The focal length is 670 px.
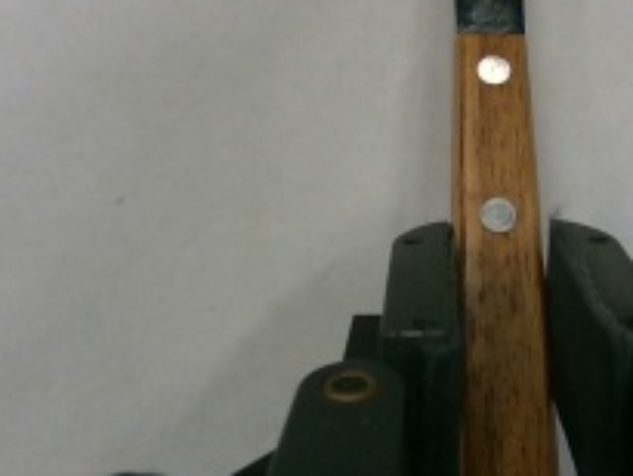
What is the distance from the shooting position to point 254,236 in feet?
0.414

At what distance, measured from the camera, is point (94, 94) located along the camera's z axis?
139 mm

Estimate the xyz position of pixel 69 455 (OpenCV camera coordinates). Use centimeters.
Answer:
(-3.9, 3.5, 11.8)

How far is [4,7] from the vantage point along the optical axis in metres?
0.148

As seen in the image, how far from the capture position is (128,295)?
126 millimetres

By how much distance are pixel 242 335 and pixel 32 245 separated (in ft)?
0.137

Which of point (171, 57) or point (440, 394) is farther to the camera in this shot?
point (171, 57)

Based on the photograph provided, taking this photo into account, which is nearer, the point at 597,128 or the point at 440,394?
the point at 440,394

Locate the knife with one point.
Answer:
(498,125)

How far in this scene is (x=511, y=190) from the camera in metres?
0.093

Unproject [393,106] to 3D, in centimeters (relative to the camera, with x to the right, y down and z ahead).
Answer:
(1.6, -2.6, 13.1)

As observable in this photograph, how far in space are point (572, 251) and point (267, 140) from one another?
6.7cm

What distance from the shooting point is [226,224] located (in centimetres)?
12.8

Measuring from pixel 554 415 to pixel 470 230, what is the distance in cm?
2.7

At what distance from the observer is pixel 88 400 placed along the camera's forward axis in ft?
0.396

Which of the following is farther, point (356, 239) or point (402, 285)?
point (356, 239)

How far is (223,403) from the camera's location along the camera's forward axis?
11.7 centimetres
